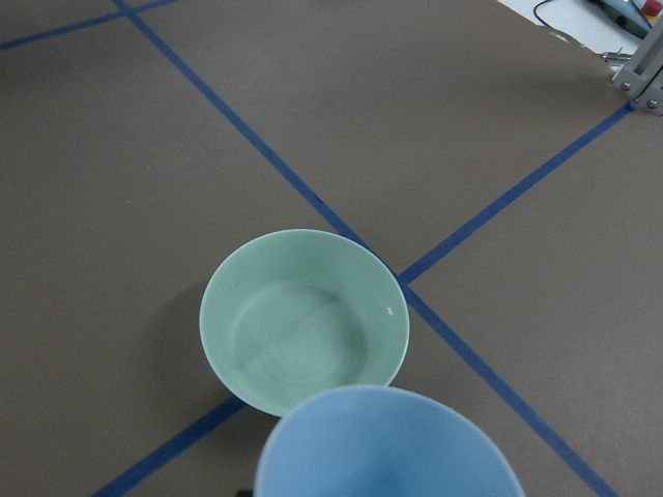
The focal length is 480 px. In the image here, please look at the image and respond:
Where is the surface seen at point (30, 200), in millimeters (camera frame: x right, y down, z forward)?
(-220, -34, 349)

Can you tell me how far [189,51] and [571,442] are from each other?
1.515 feet

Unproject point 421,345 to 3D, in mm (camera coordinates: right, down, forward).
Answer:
(61, 67, 325)

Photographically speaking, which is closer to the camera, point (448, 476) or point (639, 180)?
point (448, 476)

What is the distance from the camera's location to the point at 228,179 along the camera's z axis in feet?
1.261

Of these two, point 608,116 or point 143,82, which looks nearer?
point 143,82

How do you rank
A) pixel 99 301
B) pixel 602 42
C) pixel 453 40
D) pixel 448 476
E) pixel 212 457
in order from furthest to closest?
1. pixel 602 42
2. pixel 453 40
3. pixel 99 301
4. pixel 212 457
5. pixel 448 476

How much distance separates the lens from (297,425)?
162 millimetres

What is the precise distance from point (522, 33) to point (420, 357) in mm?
446

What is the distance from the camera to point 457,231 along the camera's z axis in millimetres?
385

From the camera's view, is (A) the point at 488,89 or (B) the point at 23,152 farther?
(A) the point at 488,89

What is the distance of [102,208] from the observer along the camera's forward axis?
353 millimetres

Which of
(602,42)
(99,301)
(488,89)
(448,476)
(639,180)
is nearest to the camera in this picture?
(448,476)

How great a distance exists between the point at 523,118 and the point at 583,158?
0.070 m

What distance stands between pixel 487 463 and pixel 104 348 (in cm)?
23.3

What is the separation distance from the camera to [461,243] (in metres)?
0.379

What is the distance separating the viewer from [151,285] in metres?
0.324

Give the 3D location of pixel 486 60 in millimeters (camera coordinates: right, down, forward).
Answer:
(171, -206, 527)

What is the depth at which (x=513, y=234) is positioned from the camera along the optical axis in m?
0.391

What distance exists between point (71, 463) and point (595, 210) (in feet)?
1.416

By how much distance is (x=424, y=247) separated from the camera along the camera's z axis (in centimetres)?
37.1

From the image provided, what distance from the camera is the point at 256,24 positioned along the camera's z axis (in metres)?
0.510

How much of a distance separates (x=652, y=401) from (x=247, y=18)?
0.505 meters
